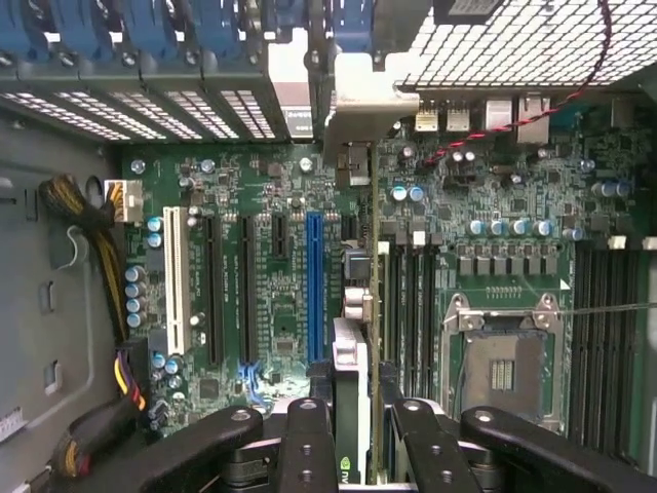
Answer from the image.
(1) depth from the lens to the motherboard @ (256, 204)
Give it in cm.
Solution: 24.3
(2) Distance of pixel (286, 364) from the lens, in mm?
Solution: 249
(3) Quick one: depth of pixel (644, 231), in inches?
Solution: 9.7
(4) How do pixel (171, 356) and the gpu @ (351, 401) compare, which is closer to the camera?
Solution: gpu @ (351, 401)
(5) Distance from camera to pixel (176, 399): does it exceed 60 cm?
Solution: No
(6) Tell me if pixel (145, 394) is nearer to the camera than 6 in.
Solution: No
